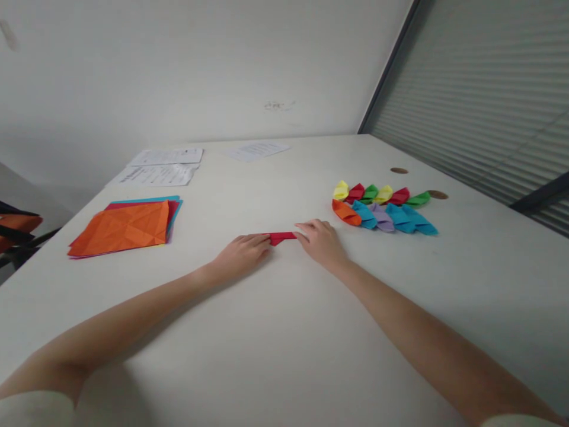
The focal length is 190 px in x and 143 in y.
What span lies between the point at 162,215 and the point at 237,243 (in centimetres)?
25.7

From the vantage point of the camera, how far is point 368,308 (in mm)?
311

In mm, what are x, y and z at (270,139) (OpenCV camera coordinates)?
(-77, -511, 980)

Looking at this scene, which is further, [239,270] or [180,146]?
[180,146]

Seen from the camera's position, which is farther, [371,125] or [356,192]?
[371,125]

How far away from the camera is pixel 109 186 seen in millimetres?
567

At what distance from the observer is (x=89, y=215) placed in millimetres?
444

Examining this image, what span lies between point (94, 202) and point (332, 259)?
68.0 centimetres

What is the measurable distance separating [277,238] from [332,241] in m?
0.121

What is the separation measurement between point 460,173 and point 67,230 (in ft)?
3.978

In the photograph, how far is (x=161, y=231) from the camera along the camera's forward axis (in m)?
0.412

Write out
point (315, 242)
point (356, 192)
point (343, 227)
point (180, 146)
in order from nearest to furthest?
point (315, 242) < point (343, 227) < point (356, 192) < point (180, 146)

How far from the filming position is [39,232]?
32.04 inches

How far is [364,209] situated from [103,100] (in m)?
1.261

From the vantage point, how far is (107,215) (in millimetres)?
447

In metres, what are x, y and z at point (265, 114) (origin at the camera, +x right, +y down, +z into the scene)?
(-0.100, -0.652, 0.928)

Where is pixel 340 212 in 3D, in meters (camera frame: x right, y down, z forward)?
(0.139, -0.005, 0.507)

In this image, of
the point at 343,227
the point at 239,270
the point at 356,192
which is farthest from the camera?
the point at 356,192

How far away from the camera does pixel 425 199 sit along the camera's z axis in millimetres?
565

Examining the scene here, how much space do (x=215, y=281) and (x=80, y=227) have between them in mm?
421

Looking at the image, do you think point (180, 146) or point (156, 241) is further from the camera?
point (180, 146)

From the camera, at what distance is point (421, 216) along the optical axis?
49.9 cm

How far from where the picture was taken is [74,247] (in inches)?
14.28
